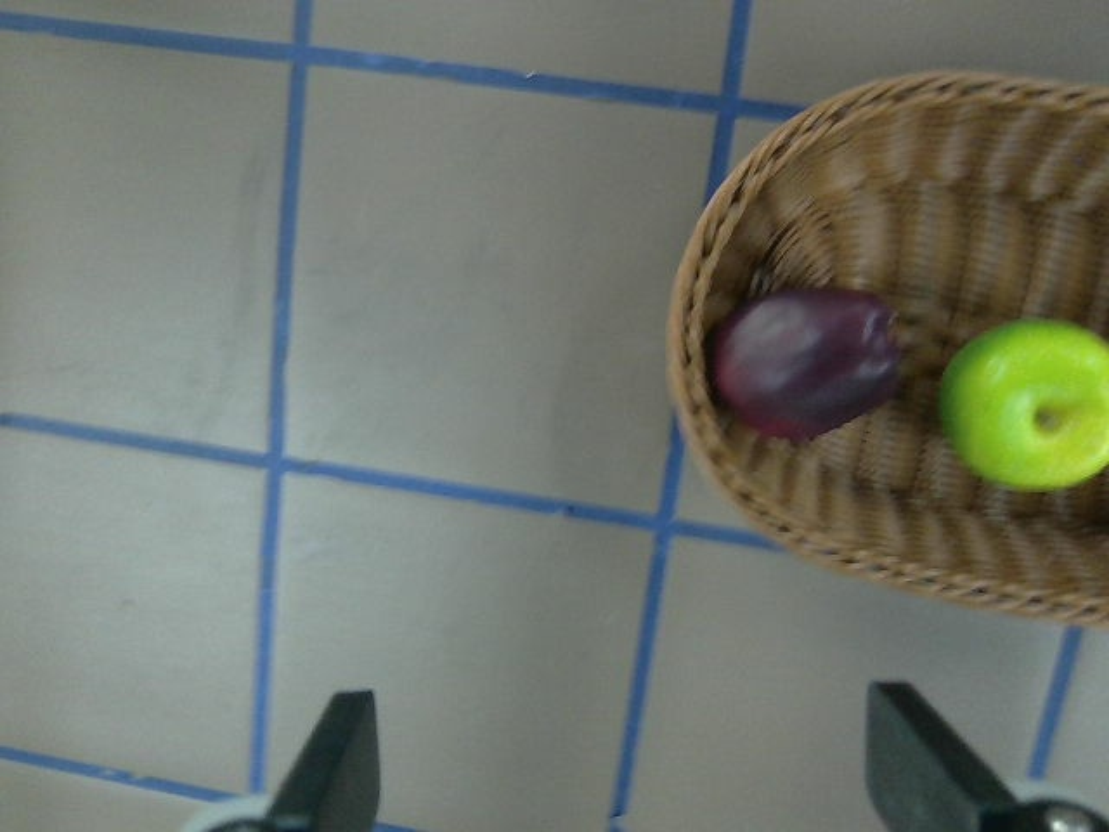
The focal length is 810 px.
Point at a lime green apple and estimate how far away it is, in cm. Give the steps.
Position in the image: (1026, 389)
Endpoints: (1024, 319), (1024, 489)
Size in pixels = 489 − 319 = 170 px
Actual size ≈ 8.3 cm
Distance from the camera = focal length × actual size ÷ size in pixels = 810 × 8.3 ÷ 170 = 39.5 cm
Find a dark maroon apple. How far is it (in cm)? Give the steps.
Position in the image: (803, 359)
Endpoints: (711, 369), (900, 358)
Size in pixels = √((900 − 711)² + (369 − 358)²) = 189 px
Actual size ≈ 8.7 cm
Distance from the camera = focal length × actual size ÷ size in pixels = 810 × 8.7 ÷ 189 = 37.3 cm
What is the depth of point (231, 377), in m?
0.481
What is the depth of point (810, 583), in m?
0.467
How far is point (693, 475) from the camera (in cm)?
46.3
